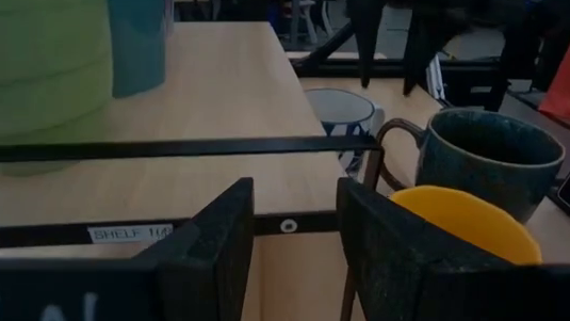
With respect to the gripper tips, the lateral displacement of the teal mug located at x=498, y=149 is 8.1in to the right.
The teal mug located at x=498, y=149 appears at a camera distance of 12.8in.
